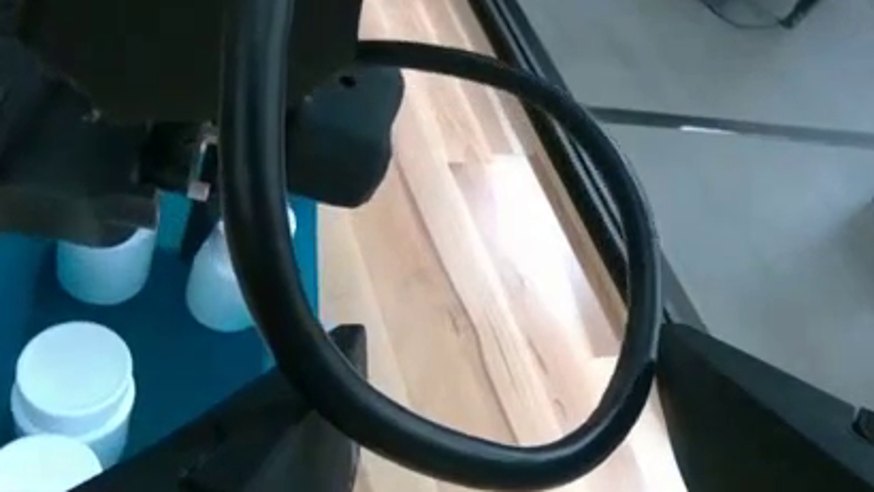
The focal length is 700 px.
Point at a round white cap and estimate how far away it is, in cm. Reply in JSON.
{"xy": [75, 365], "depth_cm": 23.9}
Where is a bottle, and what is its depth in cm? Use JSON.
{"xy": [218, 307], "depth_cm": 32.6}
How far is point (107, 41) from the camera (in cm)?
12.3
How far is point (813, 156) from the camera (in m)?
2.742
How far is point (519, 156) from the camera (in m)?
0.535
